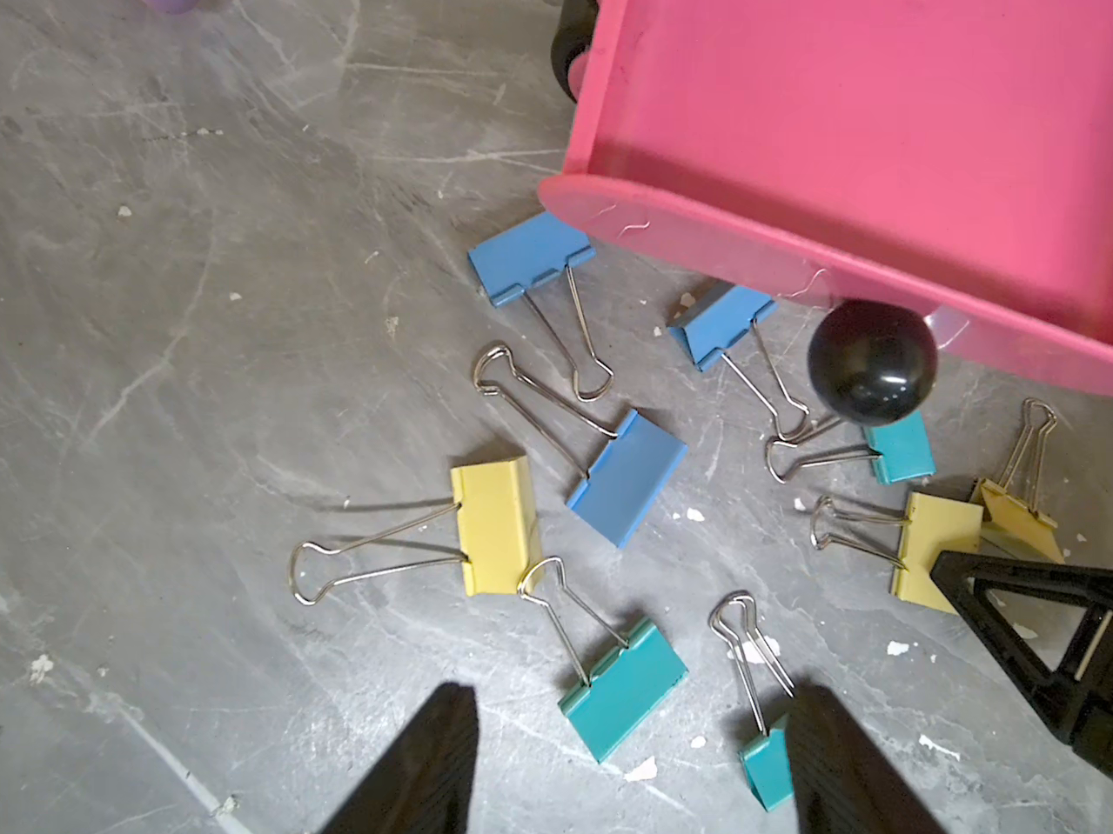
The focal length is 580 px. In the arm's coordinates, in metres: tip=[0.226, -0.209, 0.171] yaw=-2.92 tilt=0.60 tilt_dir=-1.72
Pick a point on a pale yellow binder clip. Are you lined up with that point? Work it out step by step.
Pale yellow binder clip: pixel (493, 506)
Spot straight below the gripper: (536, 554)
Offset right in the picture ~ -0.016 m
Offset up in the picture ~ 0.018 m
Picture right, in the arm's axes = (cos(yaw), sin(yaw)) = (cos(-2.92), sin(-2.92)) = (-0.976, -0.220)
Picture up, in the arm's axes = (-sin(yaw), cos(yaw)) = (0.220, -0.976)
Move = offset right * picture right + offset up * picture up = -0.016 * (-0.976, -0.220) + 0.018 * (0.220, -0.976) = (0.020, -0.014) m
Target = tip + move = (0.226, -0.209) + (0.020, -0.014) = (0.246, -0.223) m
Distance to move = sqrt(0.020**2 + (-0.014)**2) = 0.024 m
Lined up (within 0.02 m)? 0.024 >= 0.02, so no
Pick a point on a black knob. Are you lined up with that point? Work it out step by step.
Black knob: pixel (871, 343)
Spot straight below the gripper: (536, 554)
Offset right in the picture ~ 0.065 m
Offset up in the picture ~ 0.063 m
Picture right, in the arm's axes = (cos(yaw), sin(yaw)) = (cos(-2.92), sin(-2.92)) = (-0.976, -0.220)
Picture up, in the arm's axes = (-sin(yaw), cos(yaw)) = (0.220, -0.976)
Move = offset right * picture right + offset up * picture up = 0.065 * (-0.976, -0.220) + 0.063 * (0.220, -0.976) = (-0.050, -0.076) m
Target = tip + move = (0.226, -0.209) + (-0.050, -0.076) = (0.176, -0.285) m
Distance to move = sqrt((-0.050)**2 + (-0.076)**2) = 0.091 m
Lined up (within 0.02 m)? 0.091 >= 0.02, so no
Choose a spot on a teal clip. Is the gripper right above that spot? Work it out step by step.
Teal clip: pixel (615, 695)
Spot straight below the gripper: (536, 554)
Offset right in the picture ~ 0.034 m
Offset up in the picture ~ -0.057 m
Picture right, in the arm's axes = (cos(yaw), sin(yaw)) = (cos(-2.92), sin(-2.92)) = (-0.976, -0.220)
Picture up, in the arm's axes = (-sin(yaw), cos(yaw)) = (0.220, -0.976)
Move = offset right * picture right + offset up * picture up = 0.034 * (-0.976, -0.220) + (-0.057) * (0.220, -0.976) = (-0.046, 0.048) m
Target = tip + move = (0.226, -0.209) + (-0.046, 0.048) = (0.180, -0.161) m
Distance to move = sqrt((-0.046)**2 + 0.048**2) = 0.066 m
Lined up (within 0.02 m)? 0.066 >= 0.02, so no
